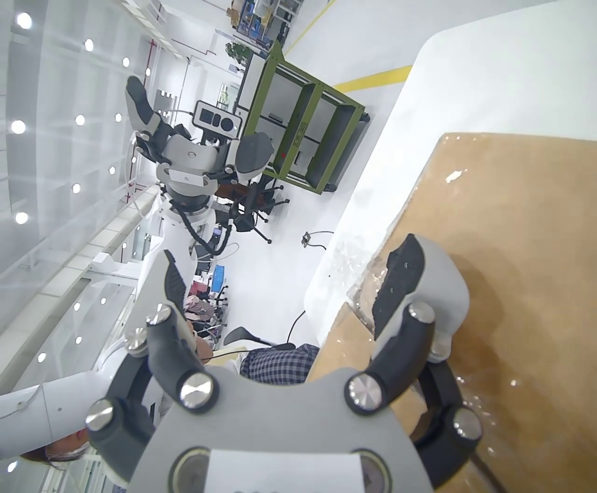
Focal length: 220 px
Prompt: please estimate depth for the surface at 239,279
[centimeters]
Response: It's roughly 339.9 centimeters from the lens.

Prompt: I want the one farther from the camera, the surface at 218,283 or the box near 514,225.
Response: I think the surface at 218,283.

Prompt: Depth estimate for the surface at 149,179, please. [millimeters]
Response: The surface at 149,179 sits about 6060 millimeters away.

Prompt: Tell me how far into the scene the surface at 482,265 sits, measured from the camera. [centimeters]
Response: I'd estimate 8.6 centimeters.

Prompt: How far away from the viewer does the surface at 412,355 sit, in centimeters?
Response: About 6.2 centimeters from the camera.

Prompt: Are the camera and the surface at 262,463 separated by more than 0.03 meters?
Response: Yep

